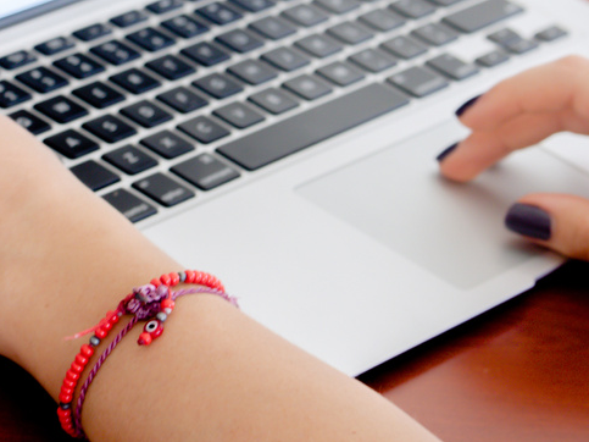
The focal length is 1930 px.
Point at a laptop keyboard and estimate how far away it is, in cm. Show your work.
Position in the image: (248, 66)
Edge pixels: (23, 125), (560, 27)
Size in the image = √((560 - 23)² + (125 - 27)²) = 546 px
Actual size ≈ 22.0 cm
Distance = focal length × actual size / size in the image = 1930 × 22.0 / 546 = 77.8 cm
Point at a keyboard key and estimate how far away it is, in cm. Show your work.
Position in the image: (312, 126)
Edge pixels: (227, 158), (400, 92)
Size in the image = √((400 - 227)² + (158 - 92)²) = 185 px
Actual size ≈ 7.2 cm
Distance = focal length × actual size / size in the image = 1930 × 7.2 / 185 = 75.1 cm
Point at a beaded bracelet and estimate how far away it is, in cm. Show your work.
Position in the image: (138, 313)
Edge pixels: (57, 402), (209, 272)
Size in the image = √((209 - 57)² + (402 - 272)²) = 200 px
Actual size ≈ 6.4 cm
Distance = focal length × actual size / size in the image = 1930 × 6.4 / 200 = 61.8 cm
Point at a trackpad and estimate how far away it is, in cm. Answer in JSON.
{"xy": [448, 206], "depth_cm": 71.8}
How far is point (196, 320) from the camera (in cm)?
62.5
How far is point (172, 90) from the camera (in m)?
0.757
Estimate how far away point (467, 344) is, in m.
0.671
